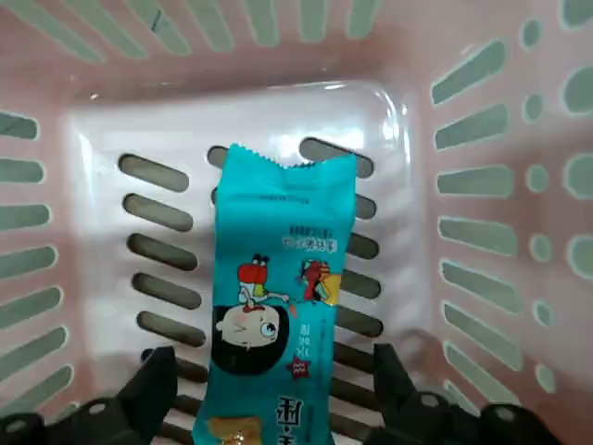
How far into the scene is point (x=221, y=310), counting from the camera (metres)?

0.128 m

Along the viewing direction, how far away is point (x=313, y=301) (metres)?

0.124 m

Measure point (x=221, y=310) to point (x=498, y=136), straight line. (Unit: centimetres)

10.2 cm

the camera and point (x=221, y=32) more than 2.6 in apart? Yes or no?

yes

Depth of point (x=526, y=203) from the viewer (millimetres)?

86 mm

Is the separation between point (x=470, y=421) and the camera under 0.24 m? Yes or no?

yes

